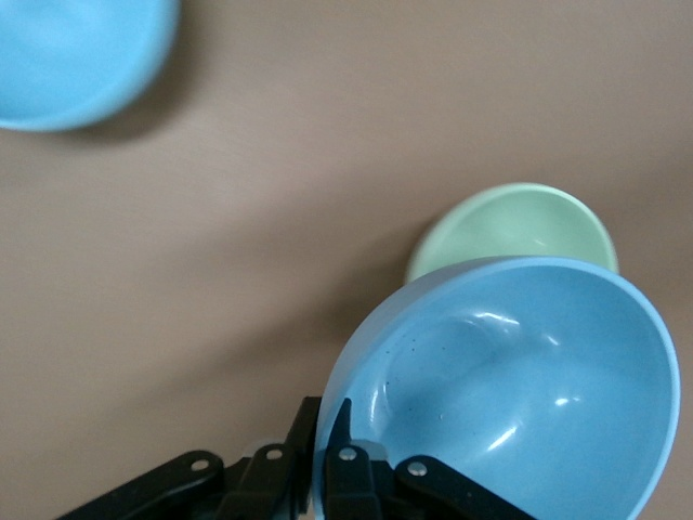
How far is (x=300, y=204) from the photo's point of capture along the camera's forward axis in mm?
270

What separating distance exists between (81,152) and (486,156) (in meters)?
0.25

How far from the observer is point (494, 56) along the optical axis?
27.4 cm

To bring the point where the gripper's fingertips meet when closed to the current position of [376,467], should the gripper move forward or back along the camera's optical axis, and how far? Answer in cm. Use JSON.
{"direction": "back", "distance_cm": 4.4}

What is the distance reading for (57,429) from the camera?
0.27 metres

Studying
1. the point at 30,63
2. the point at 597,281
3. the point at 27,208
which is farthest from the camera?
the point at 27,208

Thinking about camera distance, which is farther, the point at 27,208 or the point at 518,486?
the point at 27,208

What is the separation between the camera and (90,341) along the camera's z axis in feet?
0.86

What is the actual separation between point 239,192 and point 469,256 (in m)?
0.15

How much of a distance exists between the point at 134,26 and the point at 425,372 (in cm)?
22.7

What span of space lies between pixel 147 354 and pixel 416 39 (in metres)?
0.27

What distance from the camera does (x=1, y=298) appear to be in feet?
0.82

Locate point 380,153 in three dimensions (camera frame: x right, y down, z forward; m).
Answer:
(0.020, -0.072, 0.273)

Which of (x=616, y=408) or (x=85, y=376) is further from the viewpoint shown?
(x=85, y=376)

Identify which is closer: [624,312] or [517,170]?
[624,312]

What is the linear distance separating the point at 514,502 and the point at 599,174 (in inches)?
9.33

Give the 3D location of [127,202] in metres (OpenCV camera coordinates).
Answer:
(-0.134, -0.038, 0.252)

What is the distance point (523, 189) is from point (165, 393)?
0.26 m

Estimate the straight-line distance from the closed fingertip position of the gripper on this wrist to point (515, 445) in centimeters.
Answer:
8.6

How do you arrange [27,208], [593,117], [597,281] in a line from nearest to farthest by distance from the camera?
[597,281] < [27,208] < [593,117]

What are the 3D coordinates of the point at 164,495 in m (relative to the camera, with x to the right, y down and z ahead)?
(-0.044, 0.055, 0.098)

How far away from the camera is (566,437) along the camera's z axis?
172 millimetres

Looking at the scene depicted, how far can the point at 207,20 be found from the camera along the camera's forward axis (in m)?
0.24

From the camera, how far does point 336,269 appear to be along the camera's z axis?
282mm

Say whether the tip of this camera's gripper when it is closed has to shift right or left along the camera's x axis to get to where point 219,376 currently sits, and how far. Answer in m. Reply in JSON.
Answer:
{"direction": "left", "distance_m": 0.078}

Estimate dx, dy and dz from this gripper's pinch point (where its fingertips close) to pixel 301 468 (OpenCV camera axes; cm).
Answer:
(-0.4, -0.3, -4.3)

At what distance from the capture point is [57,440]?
0.884 feet
